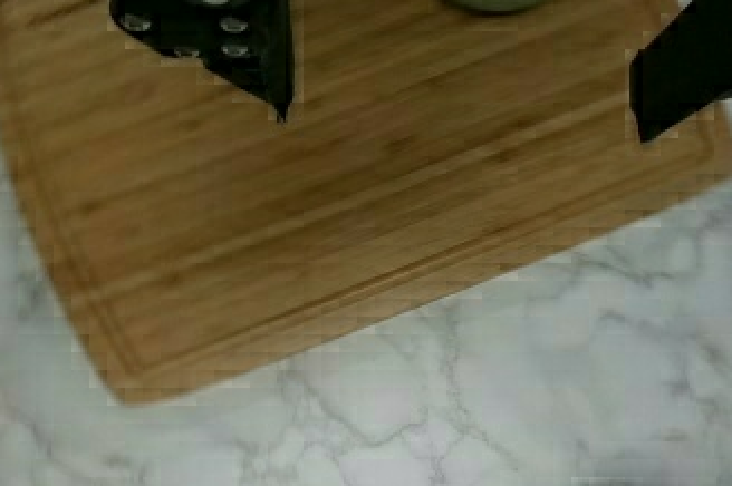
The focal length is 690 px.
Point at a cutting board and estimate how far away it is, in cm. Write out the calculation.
Location: (242, 235)
Edge pixels: (18, 199), (681, 199)
Size in the image = 681 - 18 = 663 px
True size: about 40.5 cm
Depth = focal length * true size / size in the image = 690 * 40.5 / 663 = 42.1 cm
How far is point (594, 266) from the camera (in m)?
0.423
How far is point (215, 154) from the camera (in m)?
0.424
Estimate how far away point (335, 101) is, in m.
0.433
